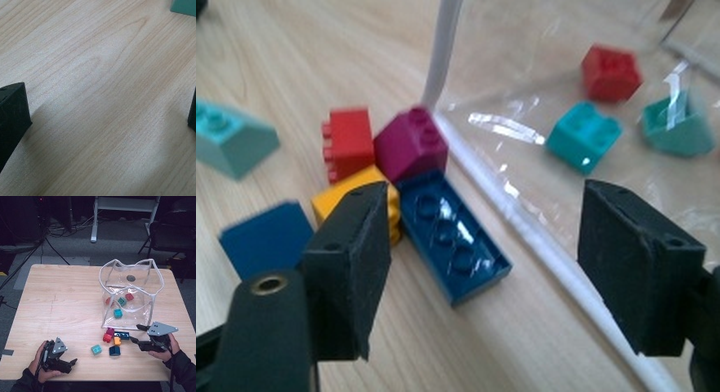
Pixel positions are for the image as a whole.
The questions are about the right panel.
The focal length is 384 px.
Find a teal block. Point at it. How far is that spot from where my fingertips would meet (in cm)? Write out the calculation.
Where the fingertips would meet: at (484, 203), depth ≈ 11.2 cm
Teal block: at (221, 134), depth ≈ 17.7 cm
Forward = object depth - fingertip depth = 17.7 - 11.2 = 6.5 cm
Right of the fingertips ≈ -11.7 cm
Down from the fingertips ≈ -2.8 cm
Distance = √(forward² + right² + down²) = √(6.5² + (-11.7)² + (-2.8)²) = 13.7 cm
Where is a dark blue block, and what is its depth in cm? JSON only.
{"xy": [267, 236], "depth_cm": 14.9}
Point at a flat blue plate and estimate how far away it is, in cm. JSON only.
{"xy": [453, 236], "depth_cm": 17.6}
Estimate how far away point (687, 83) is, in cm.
30.3
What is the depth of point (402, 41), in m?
0.293
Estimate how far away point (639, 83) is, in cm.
25.1
